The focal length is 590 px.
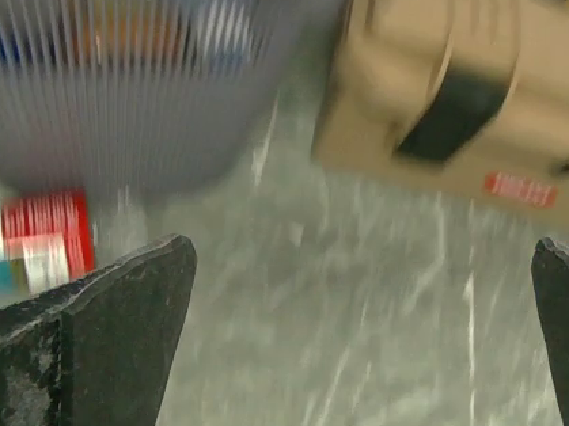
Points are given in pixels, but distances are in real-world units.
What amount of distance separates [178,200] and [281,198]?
0.335 ft

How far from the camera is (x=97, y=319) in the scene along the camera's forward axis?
107 mm

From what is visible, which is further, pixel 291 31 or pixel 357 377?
pixel 357 377

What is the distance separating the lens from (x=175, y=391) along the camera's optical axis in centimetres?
47.7

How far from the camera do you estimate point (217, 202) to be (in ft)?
1.821

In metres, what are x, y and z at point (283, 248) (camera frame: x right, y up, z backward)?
(0.001, -0.032, -0.550)

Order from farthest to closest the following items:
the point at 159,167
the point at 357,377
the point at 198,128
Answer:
the point at 357,377 > the point at 159,167 > the point at 198,128

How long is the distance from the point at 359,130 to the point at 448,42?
0.365 feet

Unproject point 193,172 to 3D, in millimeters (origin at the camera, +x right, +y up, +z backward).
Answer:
(-69, 32, -476)

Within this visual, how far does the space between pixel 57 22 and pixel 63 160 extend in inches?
5.77

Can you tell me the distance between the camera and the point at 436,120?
0.428m

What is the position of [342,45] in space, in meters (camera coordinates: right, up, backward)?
(0.044, 0.124, -0.428)

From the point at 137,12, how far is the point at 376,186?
33.7 centimetres

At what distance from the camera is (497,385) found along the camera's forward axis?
536 mm

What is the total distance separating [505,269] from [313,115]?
0.860 ft

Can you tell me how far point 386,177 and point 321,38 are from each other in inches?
8.59

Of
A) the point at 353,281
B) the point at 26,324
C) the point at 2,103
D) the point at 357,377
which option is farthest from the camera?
the point at 353,281

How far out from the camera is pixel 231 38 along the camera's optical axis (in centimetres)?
32.5

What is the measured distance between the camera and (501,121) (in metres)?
0.432

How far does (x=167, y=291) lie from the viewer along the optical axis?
13.9 cm

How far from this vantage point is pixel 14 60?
317 mm

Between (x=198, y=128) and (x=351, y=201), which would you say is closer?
(x=198, y=128)

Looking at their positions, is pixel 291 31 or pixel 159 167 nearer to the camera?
pixel 291 31
